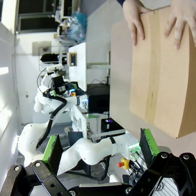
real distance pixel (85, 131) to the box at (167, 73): 1.6 metres
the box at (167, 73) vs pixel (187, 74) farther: the box at (167, 73)
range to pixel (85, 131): 1.9 metres
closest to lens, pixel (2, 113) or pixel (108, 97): pixel (108, 97)
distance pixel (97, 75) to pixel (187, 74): 2.8 metres
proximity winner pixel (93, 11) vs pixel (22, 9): pixel (93, 11)
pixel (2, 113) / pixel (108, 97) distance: 3.1 metres
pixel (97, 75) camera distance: 3.1 metres
